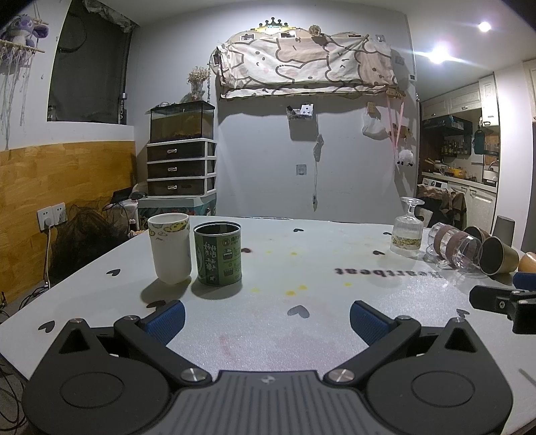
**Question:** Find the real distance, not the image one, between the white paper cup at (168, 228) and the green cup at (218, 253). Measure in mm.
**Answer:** Just about 80 millimeters.

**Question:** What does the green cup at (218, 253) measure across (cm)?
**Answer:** The green cup at (218, 253): about 7 centimeters.

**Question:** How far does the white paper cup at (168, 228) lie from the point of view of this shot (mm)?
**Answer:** Roughly 329 millimeters from the viewpoint.

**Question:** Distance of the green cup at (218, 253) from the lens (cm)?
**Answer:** 35 centimeters.

